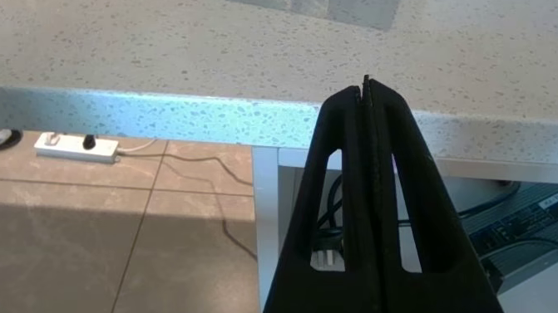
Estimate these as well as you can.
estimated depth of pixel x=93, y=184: 4.1 ft.
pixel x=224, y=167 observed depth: 4.1 ft.
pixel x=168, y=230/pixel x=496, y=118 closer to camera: Pixel x=496, y=118.
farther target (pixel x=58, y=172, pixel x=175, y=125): Pixel x=58, y=172.
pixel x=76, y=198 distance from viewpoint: 4.0 ft.
